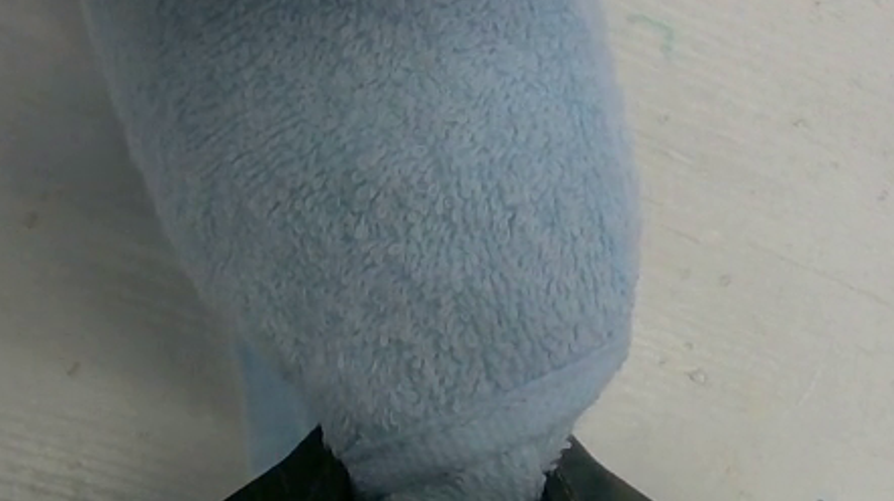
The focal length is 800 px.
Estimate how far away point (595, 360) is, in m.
0.10
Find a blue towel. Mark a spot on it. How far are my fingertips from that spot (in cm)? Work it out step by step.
Where the fingertips would meet: pixel (445, 419), depth ~ 14.9 cm
Blue towel: pixel (344, 17), depth ~ 9.8 cm
Forward = object depth - fingertip depth = 9.8 - 14.9 = -5.1 cm
Right of the fingertips ~ -1.2 cm
Down from the fingertips ~ -5.6 cm
Distance = sqrt(forward**2 + right**2 + down**2) = sqrt((-5.1)**2 + (-1.2)**2 + (-5.6)**2) = 7.7 cm
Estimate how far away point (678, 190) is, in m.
0.20
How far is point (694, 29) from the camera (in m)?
0.20
